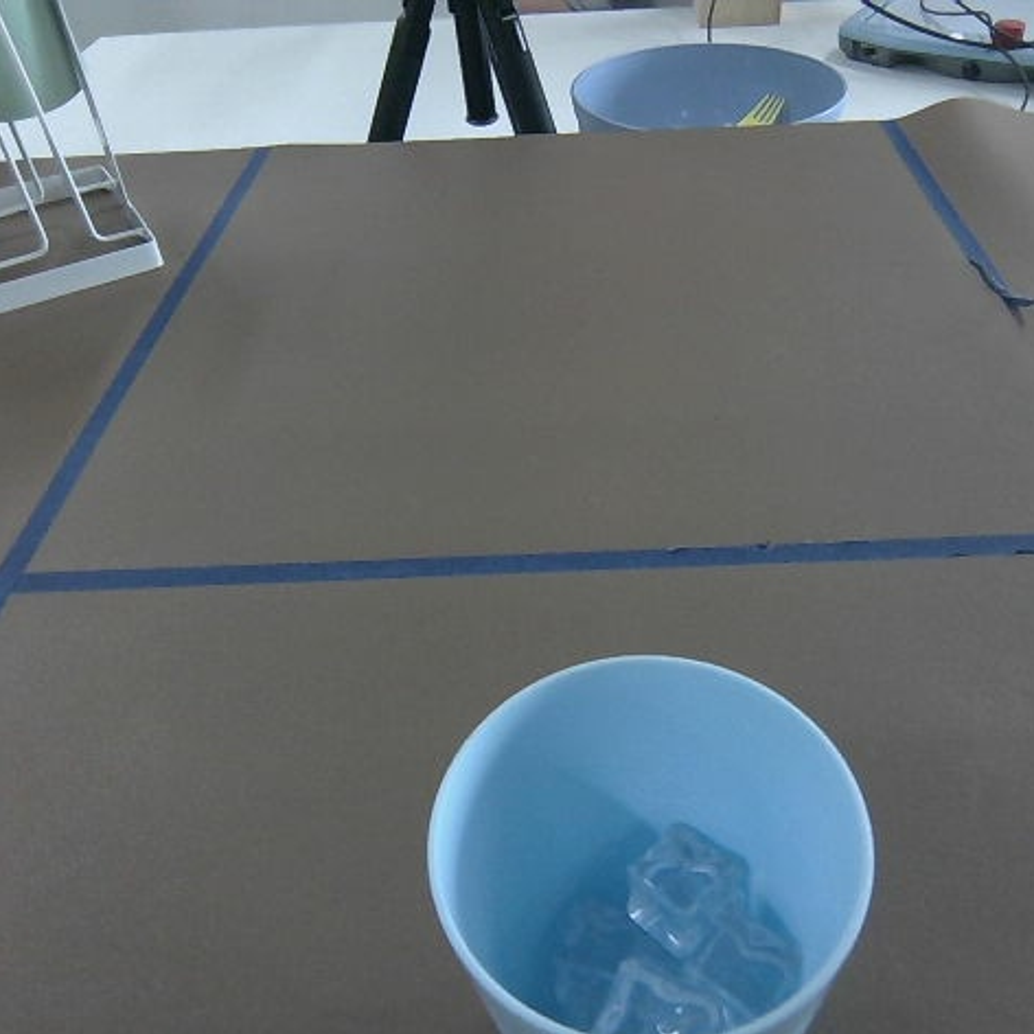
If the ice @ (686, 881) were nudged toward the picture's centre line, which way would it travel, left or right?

Left

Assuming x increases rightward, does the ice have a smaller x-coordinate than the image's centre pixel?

No

